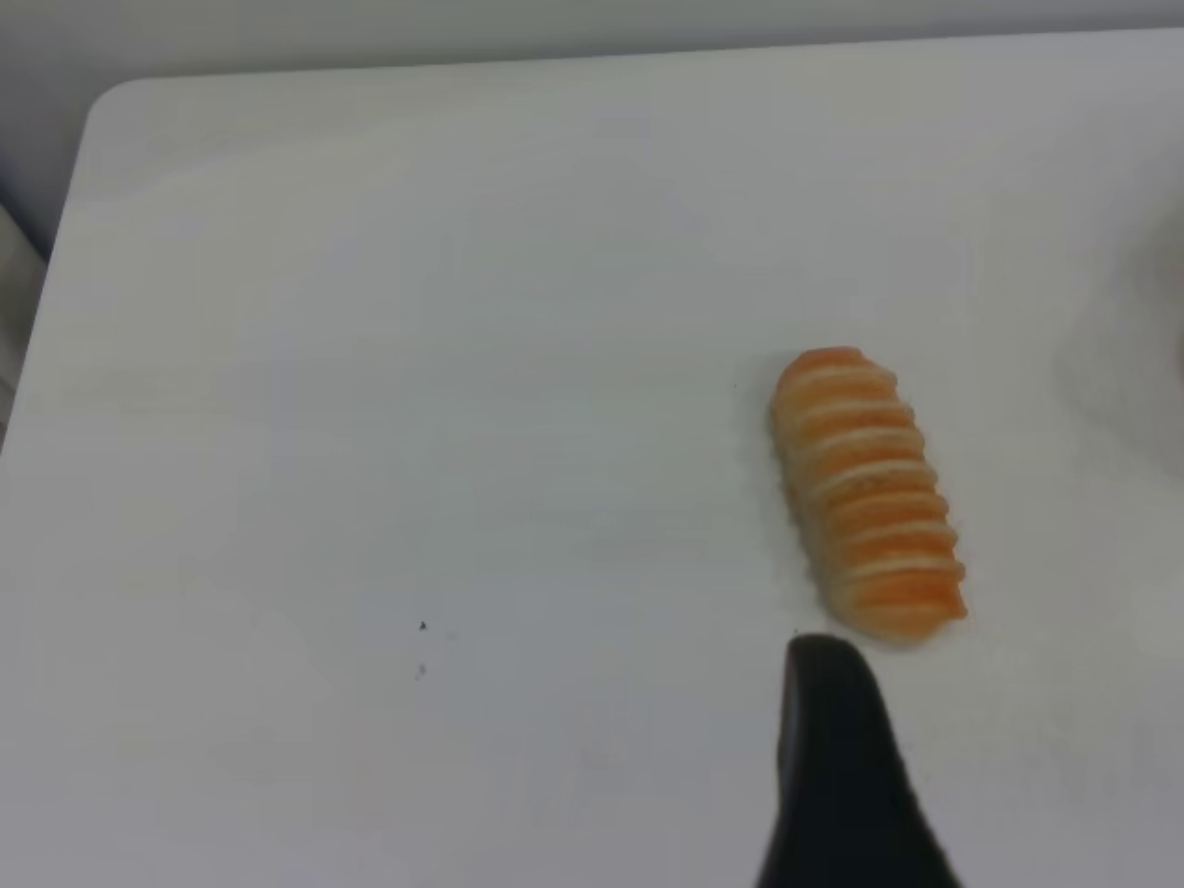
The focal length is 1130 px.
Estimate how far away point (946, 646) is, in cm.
50.5
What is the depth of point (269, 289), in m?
0.604
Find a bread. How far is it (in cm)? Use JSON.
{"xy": [861, 481], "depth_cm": 50.1}
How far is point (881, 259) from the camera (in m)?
0.612
